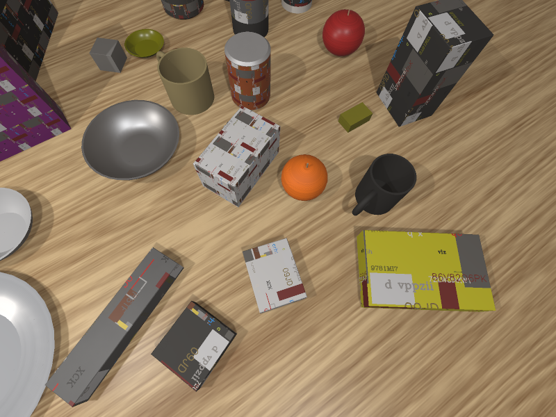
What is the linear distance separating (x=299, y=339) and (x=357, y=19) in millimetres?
567

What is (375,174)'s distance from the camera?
1.653ft

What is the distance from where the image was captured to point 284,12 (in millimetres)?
670

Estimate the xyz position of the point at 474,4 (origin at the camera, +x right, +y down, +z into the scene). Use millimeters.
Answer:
(455, -473, 700)

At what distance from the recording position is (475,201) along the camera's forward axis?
513mm

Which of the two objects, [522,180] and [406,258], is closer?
[406,258]

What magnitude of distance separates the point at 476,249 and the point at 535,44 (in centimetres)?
54.0

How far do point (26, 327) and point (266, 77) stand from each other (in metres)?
0.51

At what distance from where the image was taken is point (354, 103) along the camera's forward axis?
582mm

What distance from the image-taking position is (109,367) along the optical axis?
39.6cm

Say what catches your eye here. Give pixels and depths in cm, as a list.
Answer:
- box [274, 275]: 42.9 cm
- bowl [144, 43]: 61.7 cm
- block [108, 55]: 55.4 cm

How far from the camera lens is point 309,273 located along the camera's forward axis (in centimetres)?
45.9

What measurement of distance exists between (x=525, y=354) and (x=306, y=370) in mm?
312

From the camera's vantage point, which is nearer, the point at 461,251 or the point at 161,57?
the point at 461,251

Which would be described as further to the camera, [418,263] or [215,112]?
[215,112]

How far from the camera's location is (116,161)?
0.51 meters

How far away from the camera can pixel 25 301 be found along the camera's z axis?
418 mm

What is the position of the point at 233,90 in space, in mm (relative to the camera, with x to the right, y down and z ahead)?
(-78, -208, 534)
